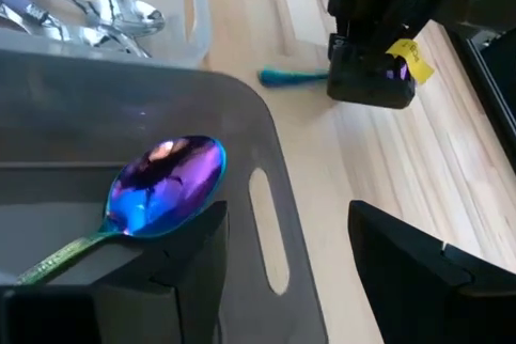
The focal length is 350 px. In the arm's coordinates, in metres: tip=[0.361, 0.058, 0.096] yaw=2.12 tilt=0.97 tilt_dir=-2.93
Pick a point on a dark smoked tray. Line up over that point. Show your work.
Dark smoked tray: at (83, 99)
Where the gripper would land: (195, 277)
Error right in the picture ≈ -0.074 m
Error up in the picture ≈ 0.058 m
Picture right, in the arm's axes = (cos(yaw), sin(yaw)) = (cos(2.12), sin(2.12)) = (-0.522, 0.853)
Picture up, in the arm's axes = (-sin(yaw), cos(yaw)) = (-0.853, -0.522)
Move = error right × picture right + error up × picture up = -0.074 × (-0.522, 0.853) + 0.058 × (-0.853, -0.522) = (-0.011, -0.093) m
New position = tip + move = (0.361, 0.058) + (-0.011, -0.093) = (0.350, -0.035) m
Length of the move = √((-0.011)² + (-0.093)²) = 0.094 m
Already lined up (within 0.02 m)? 0.094 ≥ 0.02, so no
